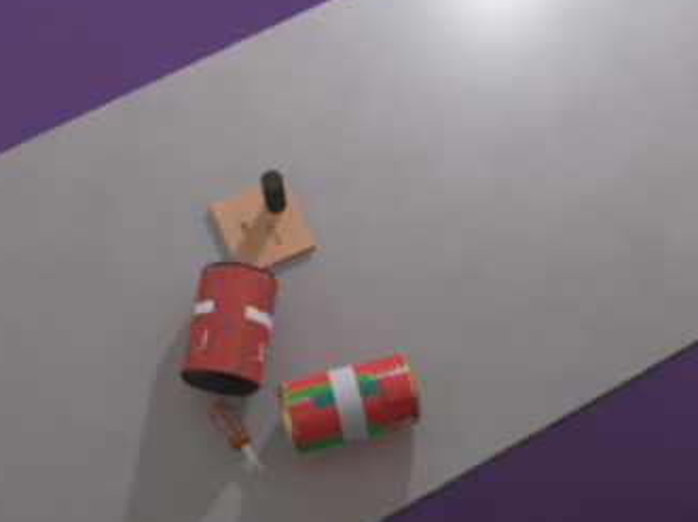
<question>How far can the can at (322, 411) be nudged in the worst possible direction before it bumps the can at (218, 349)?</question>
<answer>roughly 0.016 m</answer>
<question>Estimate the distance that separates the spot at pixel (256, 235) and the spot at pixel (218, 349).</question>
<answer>roughly 0.152 m</answer>
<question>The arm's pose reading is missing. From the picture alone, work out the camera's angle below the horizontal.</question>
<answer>roughly 70 deg</answer>
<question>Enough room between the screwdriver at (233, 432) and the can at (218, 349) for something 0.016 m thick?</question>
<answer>no</answer>
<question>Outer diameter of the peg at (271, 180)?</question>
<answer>roughly 0.021 m</answer>
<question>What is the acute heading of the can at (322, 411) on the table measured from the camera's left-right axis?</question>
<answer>roughly 14 deg</answer>
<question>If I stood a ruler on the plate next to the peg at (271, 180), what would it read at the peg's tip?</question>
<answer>roughly 0.058 m</answer>
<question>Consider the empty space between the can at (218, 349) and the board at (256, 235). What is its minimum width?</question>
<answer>roughly 0.007 m</answer>
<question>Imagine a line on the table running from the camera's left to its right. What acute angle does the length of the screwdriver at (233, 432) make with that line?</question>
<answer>roughly 52 deg</answer>
